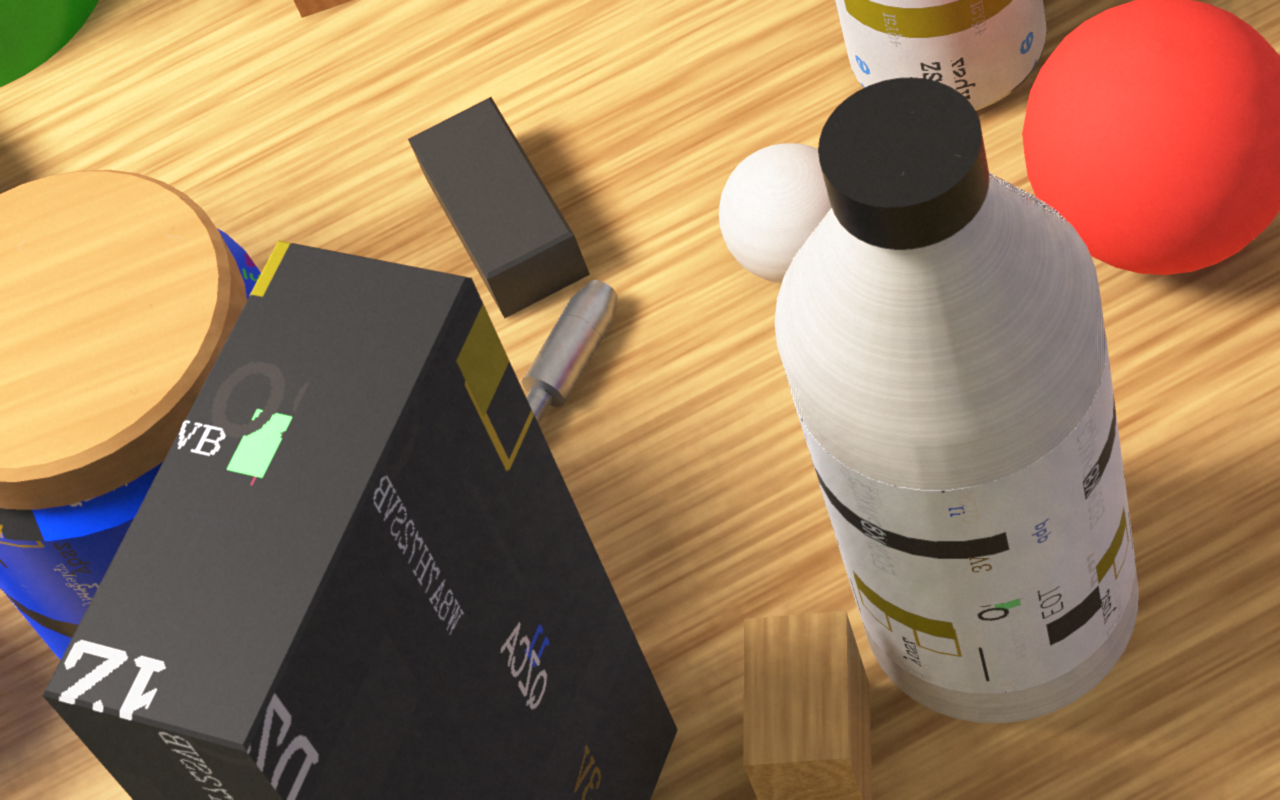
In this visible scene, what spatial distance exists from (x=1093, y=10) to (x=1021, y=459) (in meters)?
0.232

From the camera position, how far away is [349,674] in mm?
469

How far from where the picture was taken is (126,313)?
1.843 feet

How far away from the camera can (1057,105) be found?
63.8cm

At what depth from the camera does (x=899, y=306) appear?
1.660 feet

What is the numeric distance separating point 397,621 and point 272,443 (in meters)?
0.040

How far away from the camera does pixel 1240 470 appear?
638 mm

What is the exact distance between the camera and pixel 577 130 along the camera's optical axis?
74.0cm

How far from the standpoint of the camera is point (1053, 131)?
63.8cm

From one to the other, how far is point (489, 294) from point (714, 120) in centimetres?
7.8

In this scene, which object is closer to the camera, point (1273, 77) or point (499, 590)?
point (499, 590)

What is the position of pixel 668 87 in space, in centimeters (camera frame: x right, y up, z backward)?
(0.8, 8.6, -74.1)

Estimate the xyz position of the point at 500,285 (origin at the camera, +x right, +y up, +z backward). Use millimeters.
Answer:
(-36, 30, -698)

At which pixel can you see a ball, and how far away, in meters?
[773,207], 0.669 meters

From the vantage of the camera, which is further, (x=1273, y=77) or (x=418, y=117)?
(x=418, y=117)

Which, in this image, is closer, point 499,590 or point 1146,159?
point 499,590

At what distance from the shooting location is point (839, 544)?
591 mm

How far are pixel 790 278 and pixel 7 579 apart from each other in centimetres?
18.4
